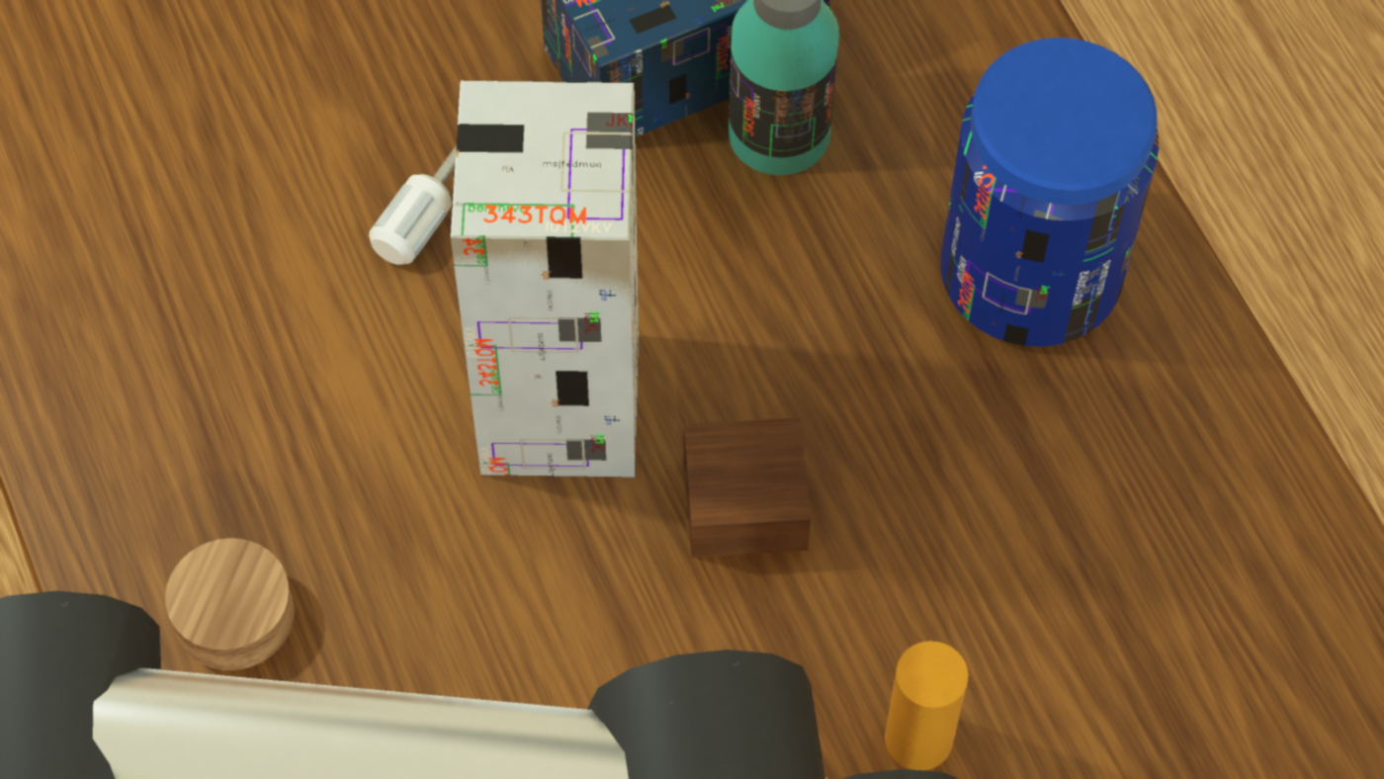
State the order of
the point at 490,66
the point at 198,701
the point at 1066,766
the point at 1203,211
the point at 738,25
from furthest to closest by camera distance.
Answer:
1. the point at 1203,211
2. the point at 490,66
3. the point at 738,25
4. the point at 1066,766
5. the point at 198,701

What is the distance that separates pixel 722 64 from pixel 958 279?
155 millimetres

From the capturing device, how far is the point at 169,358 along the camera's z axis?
4.205ft

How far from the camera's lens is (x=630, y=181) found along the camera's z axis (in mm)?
1093

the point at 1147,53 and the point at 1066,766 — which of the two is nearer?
the point at 1066,766

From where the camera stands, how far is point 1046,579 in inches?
48.50

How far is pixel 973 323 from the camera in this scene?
1.29 m

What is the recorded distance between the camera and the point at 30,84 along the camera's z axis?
135.3 centimetres

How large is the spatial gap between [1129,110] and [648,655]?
30.7 centimetres

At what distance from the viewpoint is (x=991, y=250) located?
122.8 centimetres

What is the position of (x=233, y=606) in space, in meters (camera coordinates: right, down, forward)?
(-0.193, 0.091, 1.199)

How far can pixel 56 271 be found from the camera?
1.30 meters

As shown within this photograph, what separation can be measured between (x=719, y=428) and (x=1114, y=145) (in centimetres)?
20.8

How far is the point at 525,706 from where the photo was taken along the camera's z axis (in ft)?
2.82

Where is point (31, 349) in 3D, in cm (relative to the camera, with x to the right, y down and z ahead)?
(-29.8, -1.8, 128.3)

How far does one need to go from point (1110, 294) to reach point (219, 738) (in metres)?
0.55

